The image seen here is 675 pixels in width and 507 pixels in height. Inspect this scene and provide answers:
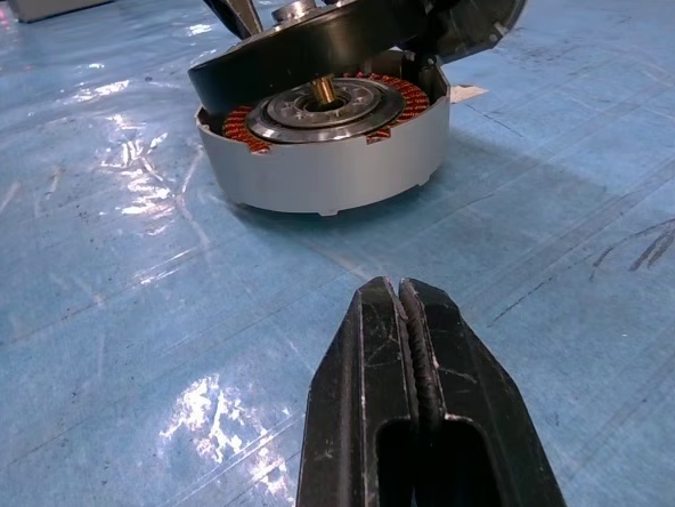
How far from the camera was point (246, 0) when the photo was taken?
152 mm

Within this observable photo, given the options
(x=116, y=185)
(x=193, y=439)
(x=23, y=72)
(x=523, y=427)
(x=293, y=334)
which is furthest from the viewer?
(x=23, y=72)

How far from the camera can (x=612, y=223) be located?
0.141 m

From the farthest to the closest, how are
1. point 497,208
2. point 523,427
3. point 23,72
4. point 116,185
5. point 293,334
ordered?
point 23,72 → point 116,185 → point 497,208 → point 293,334 → point 523,427

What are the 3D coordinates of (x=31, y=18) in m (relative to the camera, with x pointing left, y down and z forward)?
(0.394, -0.302, 0.573)

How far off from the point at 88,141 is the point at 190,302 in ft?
0.531

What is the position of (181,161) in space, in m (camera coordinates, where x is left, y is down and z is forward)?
(0.074, -0.043, 0.214)

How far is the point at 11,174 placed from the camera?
0.226m

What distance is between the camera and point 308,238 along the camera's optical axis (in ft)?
0.515

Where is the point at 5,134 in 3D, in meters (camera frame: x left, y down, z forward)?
(0.202, -0.072, 0.271)

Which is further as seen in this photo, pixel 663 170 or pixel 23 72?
pixel 23 72

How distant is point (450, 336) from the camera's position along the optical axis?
75mm

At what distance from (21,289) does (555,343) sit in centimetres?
16.8

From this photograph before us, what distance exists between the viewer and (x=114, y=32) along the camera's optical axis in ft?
1.531

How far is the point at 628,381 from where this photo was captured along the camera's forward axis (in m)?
0.101

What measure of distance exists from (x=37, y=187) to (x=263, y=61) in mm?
149

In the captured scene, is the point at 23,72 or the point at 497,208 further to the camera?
the point at 23,72

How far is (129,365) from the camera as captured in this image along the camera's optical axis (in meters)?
0.123

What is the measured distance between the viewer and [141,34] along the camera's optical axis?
1.443ft

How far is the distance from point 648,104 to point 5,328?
0.266 metres

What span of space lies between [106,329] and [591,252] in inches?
5.73

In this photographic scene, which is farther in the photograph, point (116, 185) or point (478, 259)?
point (116, 185)

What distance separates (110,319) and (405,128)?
107mm
